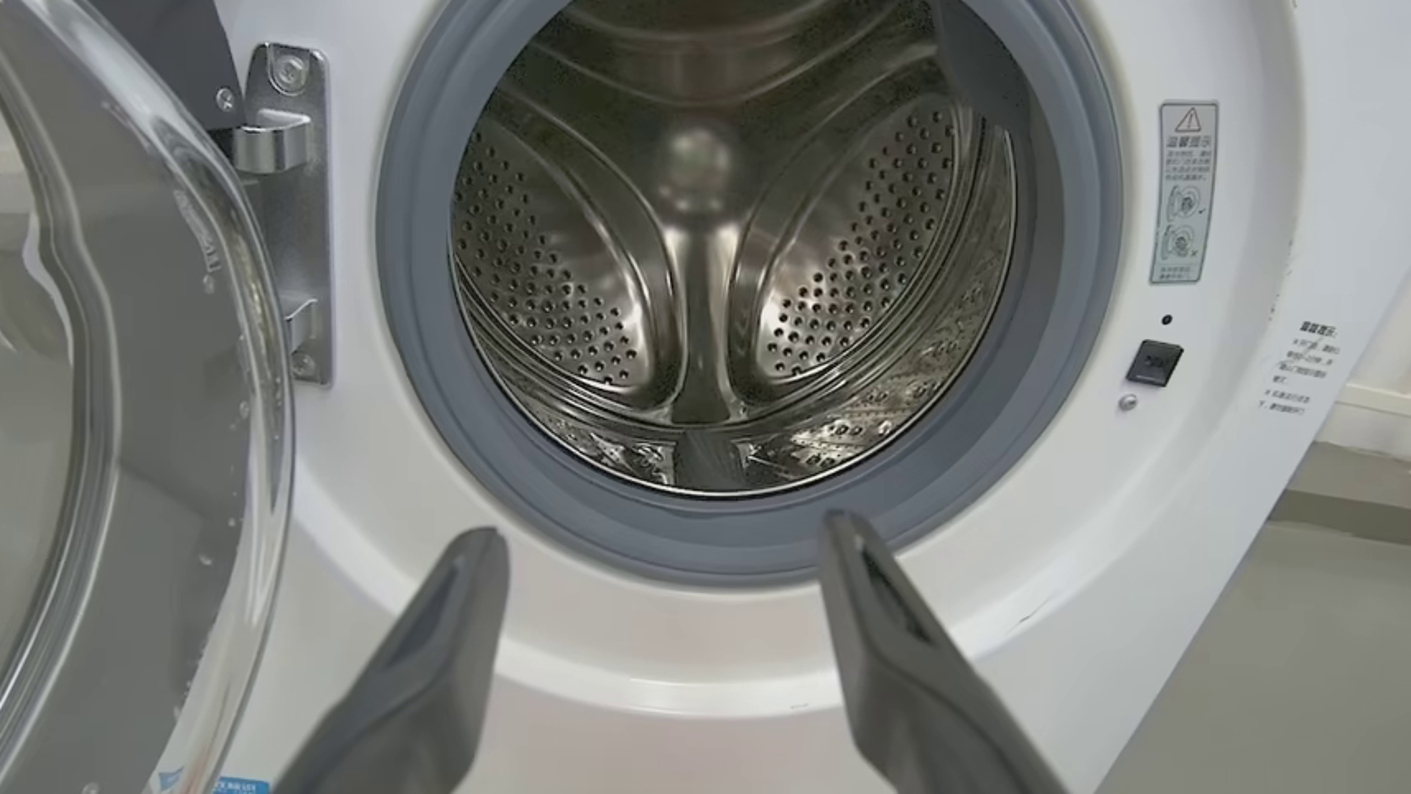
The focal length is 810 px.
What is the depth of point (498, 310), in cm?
67.2
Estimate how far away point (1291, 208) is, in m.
0.33
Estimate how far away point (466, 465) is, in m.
0.38
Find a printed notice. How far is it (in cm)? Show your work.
Location: (1186, 116)
Opposite edges: (1180, 282), (1190, 102)
Apparent size = sqrt((1190 - 1180)**2 + (282 - 102)**2) = 180 px
Actual size ~ 7.7 cm
Distance from the camera = focal length * actual size / apparent size = 810 * 7.7 / 180 = 34.6 cm
